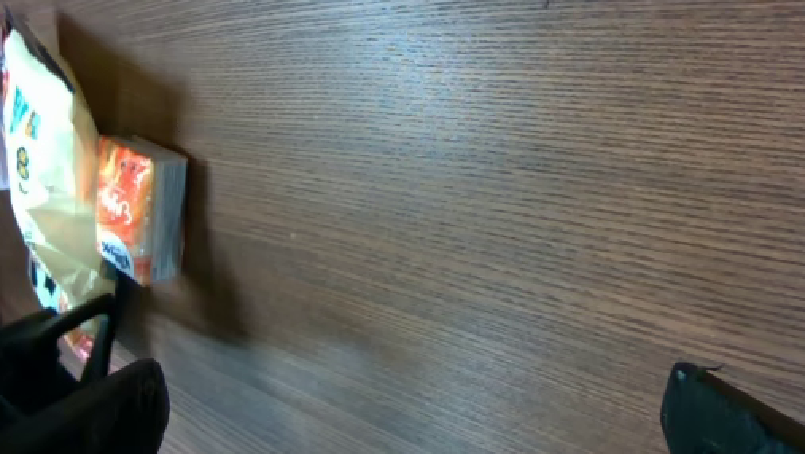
Teleop here, how wide is the orange tissue pack so I can set the jaws? Give it in cm.
4.6 cm
Okay, and how long is the orange tissue pack? Give it in cm.
7.7 cm
